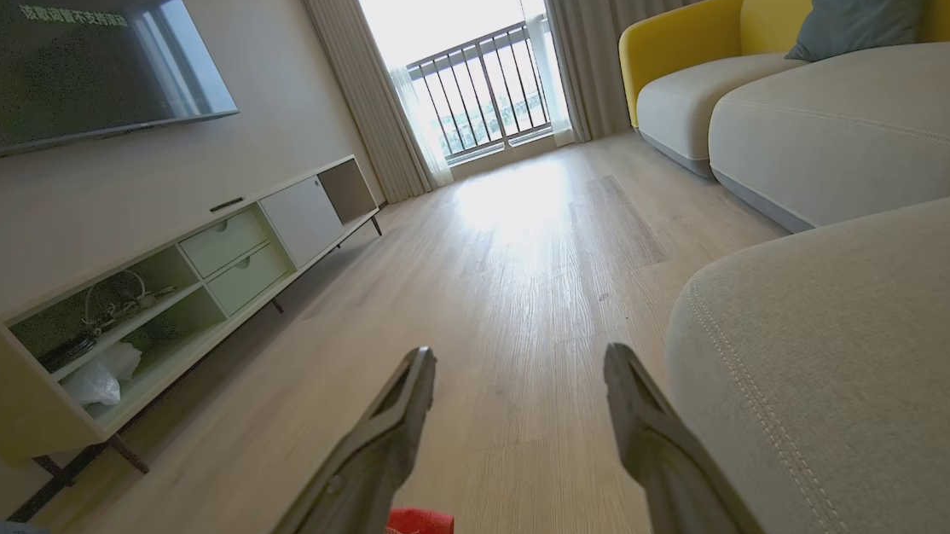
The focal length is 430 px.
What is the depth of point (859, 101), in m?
0.795
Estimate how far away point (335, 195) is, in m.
2.187
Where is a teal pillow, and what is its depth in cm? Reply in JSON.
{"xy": [866, 14], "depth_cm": 115.7}
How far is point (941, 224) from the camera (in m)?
0.343
